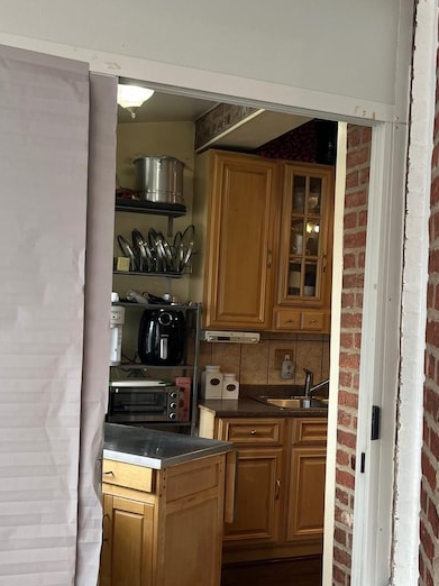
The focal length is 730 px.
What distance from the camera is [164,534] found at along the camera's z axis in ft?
9.31

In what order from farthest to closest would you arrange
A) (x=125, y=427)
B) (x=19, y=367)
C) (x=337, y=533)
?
(x=125, y=427) → (x=337, y=533) → (x=19, y=367)

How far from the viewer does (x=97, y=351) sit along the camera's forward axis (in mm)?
2057

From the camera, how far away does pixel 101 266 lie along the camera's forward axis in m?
2.08

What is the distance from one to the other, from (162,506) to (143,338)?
2026 mm

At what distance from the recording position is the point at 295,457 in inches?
180

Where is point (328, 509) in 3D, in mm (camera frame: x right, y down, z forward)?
(449, 892, 2956)

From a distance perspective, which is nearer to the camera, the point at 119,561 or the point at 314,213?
the point at 119,561

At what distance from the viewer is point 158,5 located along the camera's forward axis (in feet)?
7.07

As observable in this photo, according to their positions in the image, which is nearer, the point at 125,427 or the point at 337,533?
the point at 337,533

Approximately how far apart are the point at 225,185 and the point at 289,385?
151cm

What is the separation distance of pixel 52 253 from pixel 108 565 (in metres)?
1.52

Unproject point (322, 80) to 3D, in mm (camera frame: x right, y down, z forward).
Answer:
(330, -677, 2338)

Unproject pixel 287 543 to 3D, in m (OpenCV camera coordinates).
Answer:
(0.44, 1.61, 4.59)

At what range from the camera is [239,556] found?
4.50 meters

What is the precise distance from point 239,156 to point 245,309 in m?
0.99

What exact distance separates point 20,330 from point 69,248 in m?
0.25

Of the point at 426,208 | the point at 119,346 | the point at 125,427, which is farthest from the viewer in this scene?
the point at 119,346

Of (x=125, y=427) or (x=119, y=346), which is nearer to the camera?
(x=125, y=427)

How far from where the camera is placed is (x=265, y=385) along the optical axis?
5186mm

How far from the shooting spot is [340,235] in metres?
2.92

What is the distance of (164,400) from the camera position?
15.0 feet

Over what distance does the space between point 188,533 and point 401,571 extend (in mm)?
950
